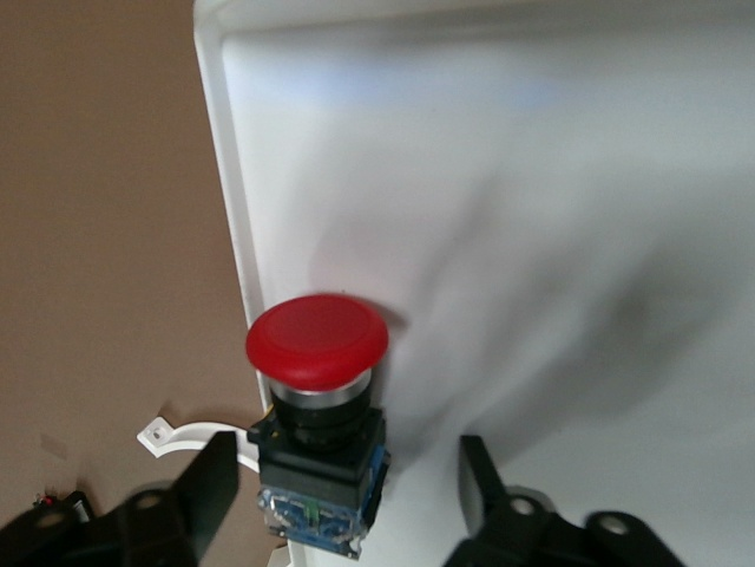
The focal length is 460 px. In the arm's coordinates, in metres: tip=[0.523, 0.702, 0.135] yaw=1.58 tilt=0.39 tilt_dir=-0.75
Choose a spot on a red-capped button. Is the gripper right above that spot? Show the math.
Red-capped button: at (313, 343)
Going straight down, the gripper lands at: (359, 431)
Gap right in the picture ≈ -0.017 m
Gap up in the picture ≈ 0.035 m
Picture right, in the arm's axes = (cos(yaw), sin(yaw)) = (cos(1.58), sin(1.58)) = (-0.009, 1.000)
Picture up, in the arm's axes = (-sin(yaw), cos(yaw)) = (-1.000, -0.009)
Move = gap right × picture right + gap up × picture up = -0.017 × (-0.009, 1.000) + 0.035 × (-1.000, -0.009) = (-0.035, -0.017) m
New position = tip + move = (0.523, 0.702) + (-0.035, -0.017) = (0.488, 0.685) m
Distance to move = √((-0.035)² + (-0.017)²) = 0.039 m
Lined up (within 0.02 m)? 0.039 ≥ 0.02, so no
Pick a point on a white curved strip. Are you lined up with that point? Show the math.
White curved strip: at (161, 437)
Going straight down, the gripper lands at: (359, 431)
Gap right in the picture ≈ -0.219 m
Gap up in the picture ≈ -0.150 m
Picture right, in the arm's axes = (cos(yaw), sin(yaw)) = (cos(1.58), sin(1.58)) = (-0.009, 1.000)
Picture up, in the arm's axes = (-sin(yaw), cos(yaw)) = (-1.000, -0.009)
Move = gap right × picture right + gap up × picture up = -0.219 × (-0.009, 1.000) + (-0.150) × (-1.000, -0.009) = (0.152, -0.218) m
New position = tip + move = (0.523, 0.702) + (0.152, -0.218) = (0.675, 0.484) m
Distance to move = √(0.152² + (-0.218)²) = 0.266 m
Lined up (within 0.02 m)? 0.266 ≥ 0.02, so no
